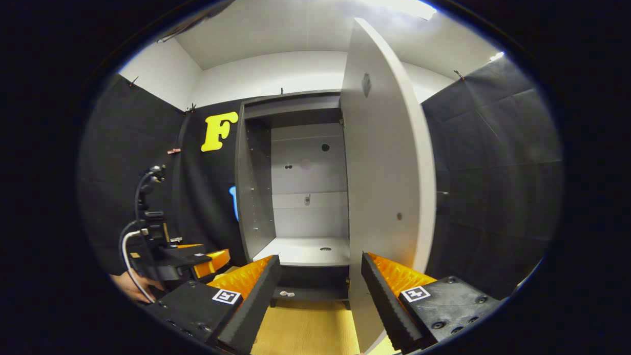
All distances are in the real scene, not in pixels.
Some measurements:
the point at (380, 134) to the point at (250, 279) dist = 20.4 centimetres
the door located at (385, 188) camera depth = 16.9 centimetres
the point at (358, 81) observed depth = 22.8 centimetres
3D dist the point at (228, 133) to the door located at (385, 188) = 93.7 centimetres
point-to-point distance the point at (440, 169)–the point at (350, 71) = 88.6 centimetres
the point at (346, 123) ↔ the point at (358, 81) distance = 17.5 centimetres
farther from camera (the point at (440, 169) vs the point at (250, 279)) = the point at (440, 169)
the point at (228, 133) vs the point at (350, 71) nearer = the point at (350, 71)
